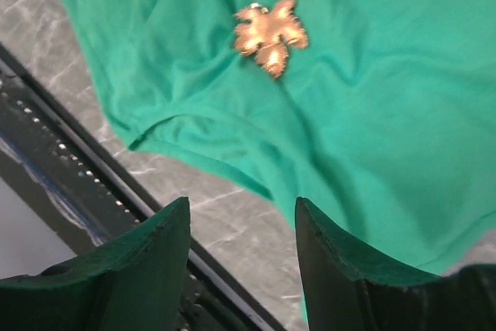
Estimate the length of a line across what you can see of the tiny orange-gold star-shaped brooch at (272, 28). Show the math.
True size: about 4.1 cm
Edge pixels: (247, 56), (295, 3)
Apparent size = sqrt((295 - 247)^2 + (56 - 3)^2) = 72 px
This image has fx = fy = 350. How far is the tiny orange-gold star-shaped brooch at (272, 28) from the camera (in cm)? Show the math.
Distance = focal length * true size / apparent size = 350 * 4.1 / 72 = 19.9 cm
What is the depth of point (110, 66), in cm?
27.6
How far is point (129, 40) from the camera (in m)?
0.254
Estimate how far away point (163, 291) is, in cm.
10.4
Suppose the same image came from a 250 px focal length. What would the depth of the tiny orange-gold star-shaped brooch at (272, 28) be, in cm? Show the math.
Distance = focal length * true size / apparent size = 250 * 4.1 / 72 = 14.2 cm
